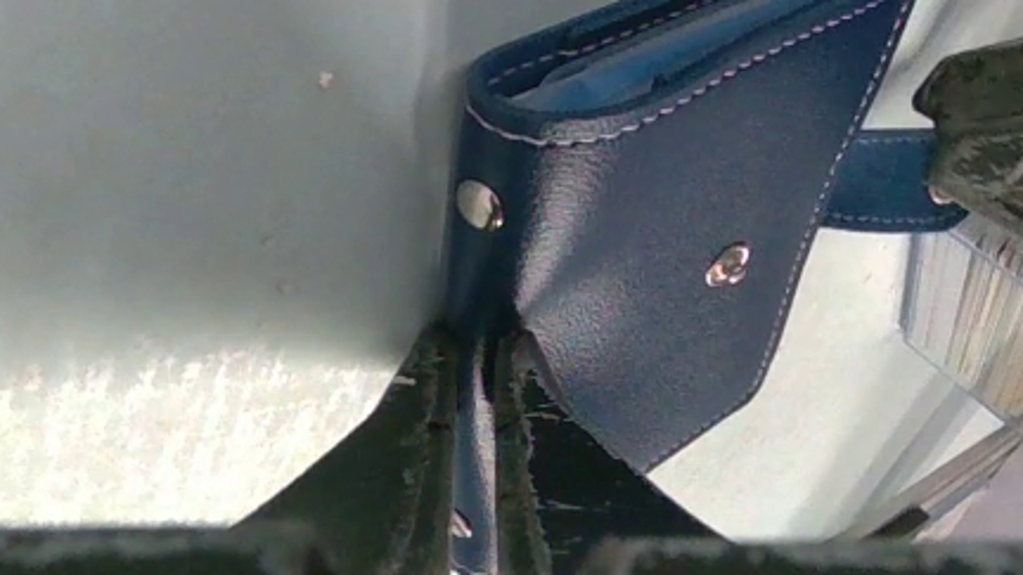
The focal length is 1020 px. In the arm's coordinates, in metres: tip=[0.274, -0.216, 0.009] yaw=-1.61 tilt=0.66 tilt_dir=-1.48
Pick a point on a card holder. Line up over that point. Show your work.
Card holder: at (666, 157)
Going straight down, the gripper lands at: (453, 330)
Gap right in the image ≈ 0.024 m
Gap up in the image ≈ 0.032 m
Image right, in the arm's axes = (cos(yaw), sin(yaw)) = (cos(-1.61), sin(-1.61)) = (-0.039, -0.999)
Image up, in the arm's axes = (-sin(yaw), cos(yaw)) = (0.999, -0.039)
Move = gap right × image right + gap up × image up = 0.024 × (-0.039, -0.999) + 0.032 × (0.999, -0.039) = (0.031, -0.025) m
New position = tip + move = (0.274, -0.216) + (0.031, -0.025) = (0.305, -0.241) m
Distance to move = √(0.031² + (-0.025)²) = 0.040 m
Lined up to begin with (within 0.02 m)? 0.040 ≥ 0.02, so no
